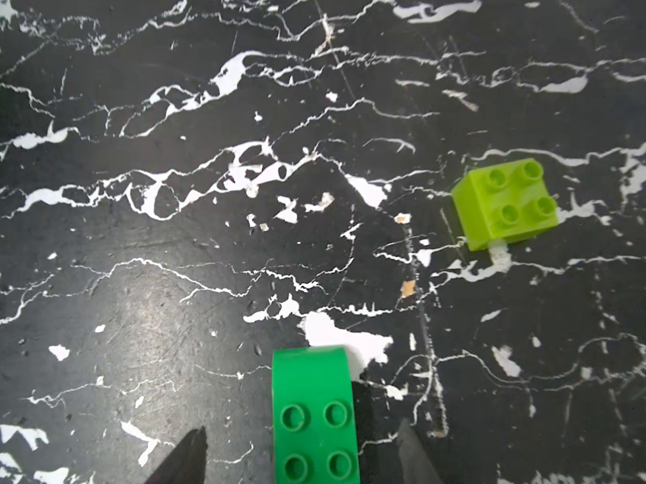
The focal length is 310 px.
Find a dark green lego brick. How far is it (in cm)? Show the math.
Position in the image: (315, 441)
Edges: (273, 420), (353, 414)
Size in the image = √((353 − 273)² + (420 − 414)²) = 80 px
Real size ≈ 3.0 cm
Depth = focal length × real size ÷ size in the image = 310 × 3.0 ÷ 80 = 11.6 cm
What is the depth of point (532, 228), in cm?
13.4
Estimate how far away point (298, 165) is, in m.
0.158
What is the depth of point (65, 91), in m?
0.165
